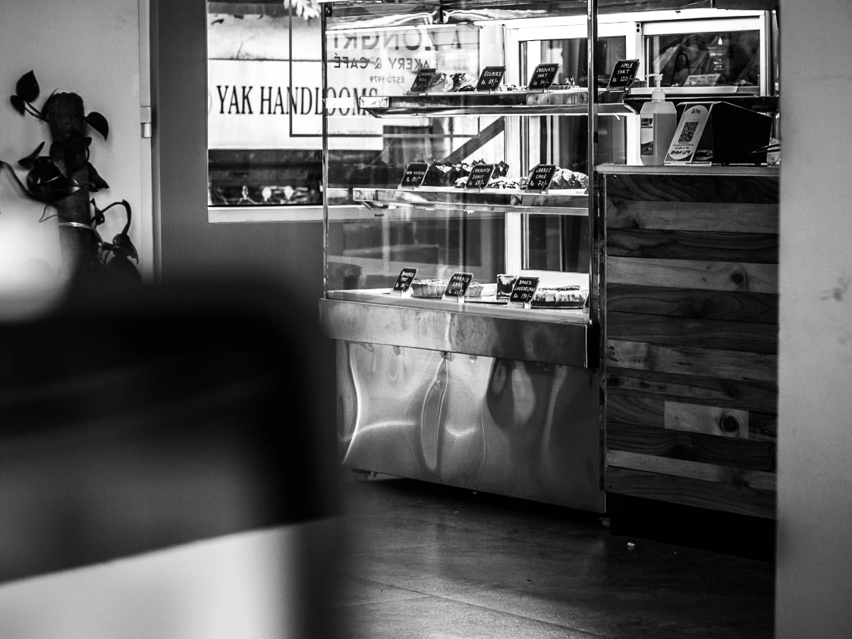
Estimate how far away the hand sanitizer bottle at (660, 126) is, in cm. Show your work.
Opposite edges: (658, 87), (658, 165)
Physical size ≈ 27.3 cm
Size in the image = 165 - 87 = 78 px
Focal length ≈ 1800 px
Depth = focal length · physical size / size in the image = 1800 · 27.3 / 78 = 630.0 cm
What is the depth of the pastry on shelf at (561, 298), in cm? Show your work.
Opposite edges: (532, 297), (586, 297)
Physical size ≈ 19.1 cm
Size in the image = 586 - 532 = 54 px
Depth = focal length · physical size / size in the image = 1800 · 19.1 / 54 = 636.7 cm
